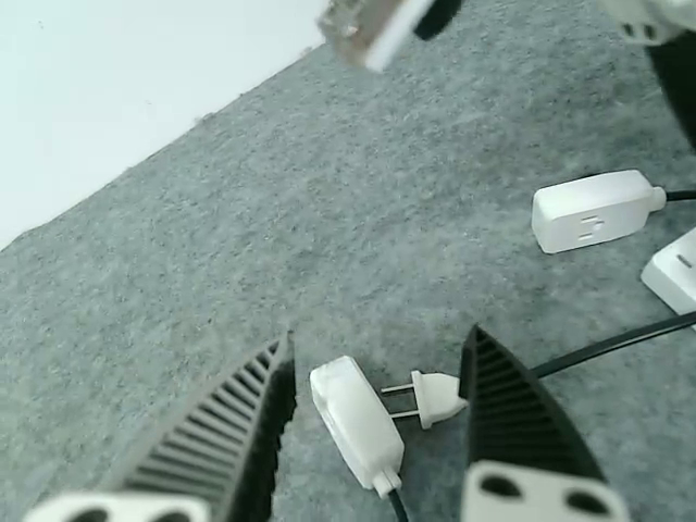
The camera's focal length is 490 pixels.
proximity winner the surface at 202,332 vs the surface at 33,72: The surface at 202,332.
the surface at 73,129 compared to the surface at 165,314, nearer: The surface at 165,314.
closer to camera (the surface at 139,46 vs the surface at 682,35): The surface at 682,35.
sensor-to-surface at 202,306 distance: 303 mm.
